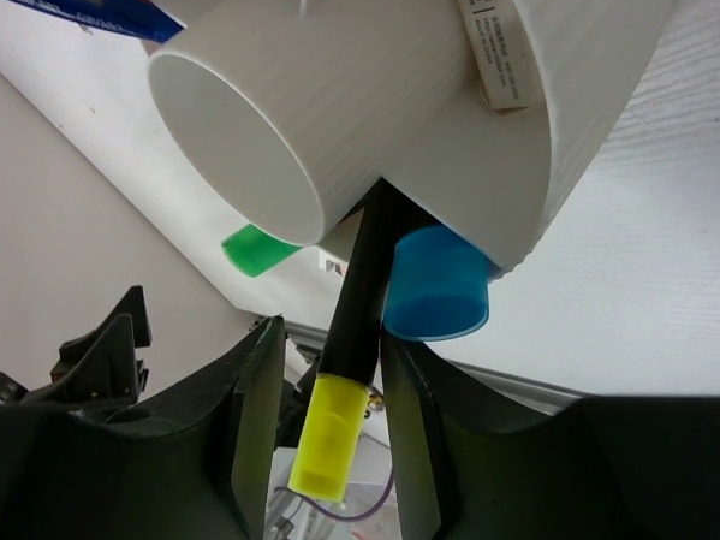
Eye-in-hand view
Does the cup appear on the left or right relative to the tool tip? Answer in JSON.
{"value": "left"}
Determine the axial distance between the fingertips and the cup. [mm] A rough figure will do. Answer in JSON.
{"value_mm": 5}
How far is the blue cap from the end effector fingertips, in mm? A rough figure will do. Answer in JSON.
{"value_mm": 42}
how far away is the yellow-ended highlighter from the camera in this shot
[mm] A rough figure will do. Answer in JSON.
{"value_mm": 126}
